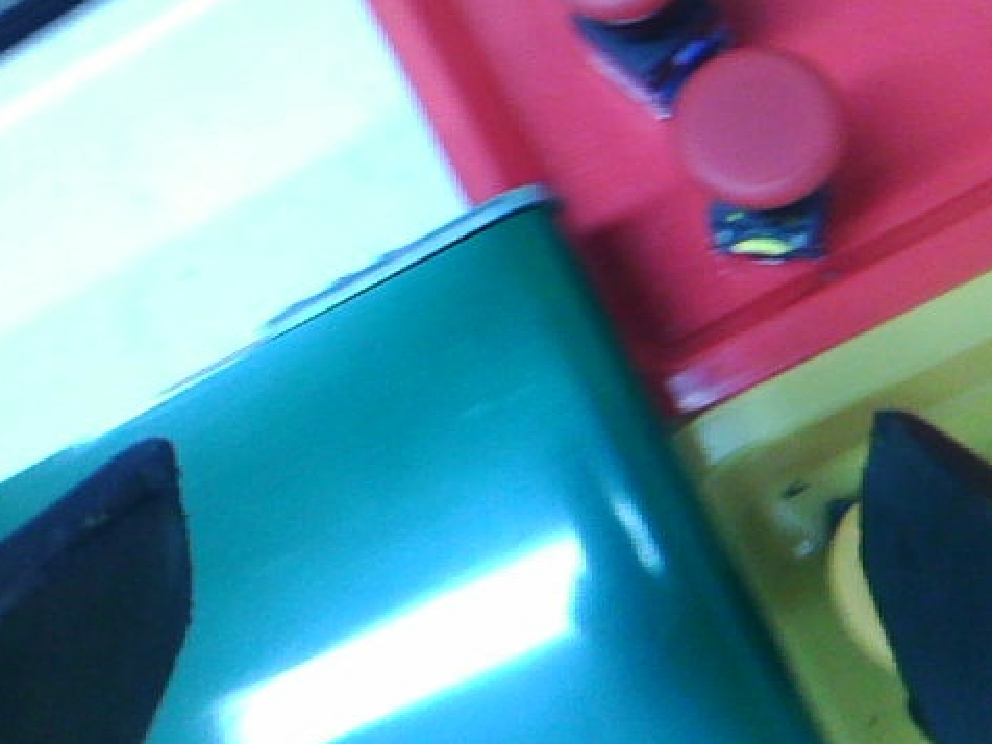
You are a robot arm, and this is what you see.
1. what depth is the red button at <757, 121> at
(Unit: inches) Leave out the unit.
9.0
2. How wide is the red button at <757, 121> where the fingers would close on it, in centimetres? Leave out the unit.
3.5
